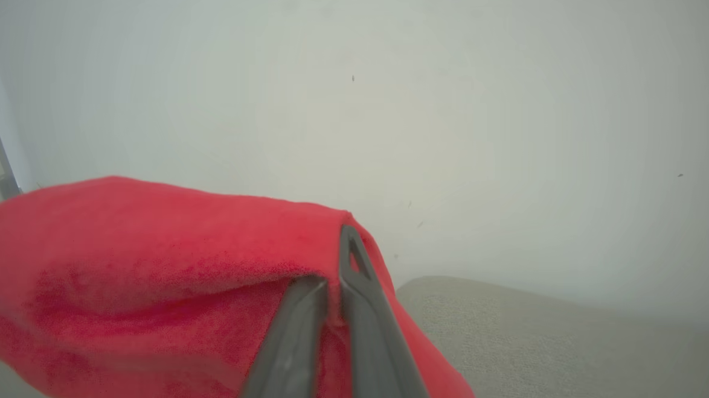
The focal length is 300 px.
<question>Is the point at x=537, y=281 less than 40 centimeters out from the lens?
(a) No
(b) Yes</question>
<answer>a</answer>
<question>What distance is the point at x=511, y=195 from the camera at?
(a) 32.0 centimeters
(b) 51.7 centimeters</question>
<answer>b</answer>
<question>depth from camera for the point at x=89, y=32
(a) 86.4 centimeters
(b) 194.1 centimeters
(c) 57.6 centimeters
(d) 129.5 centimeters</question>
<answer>c</answer>
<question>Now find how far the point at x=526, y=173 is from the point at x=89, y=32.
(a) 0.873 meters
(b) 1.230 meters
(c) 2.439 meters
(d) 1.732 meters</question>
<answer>a</answer>
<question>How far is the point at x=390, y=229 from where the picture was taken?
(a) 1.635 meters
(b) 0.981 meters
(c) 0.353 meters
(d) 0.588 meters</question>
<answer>d</answer>
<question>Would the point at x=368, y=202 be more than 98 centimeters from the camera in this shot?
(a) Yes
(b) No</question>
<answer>b</answer>
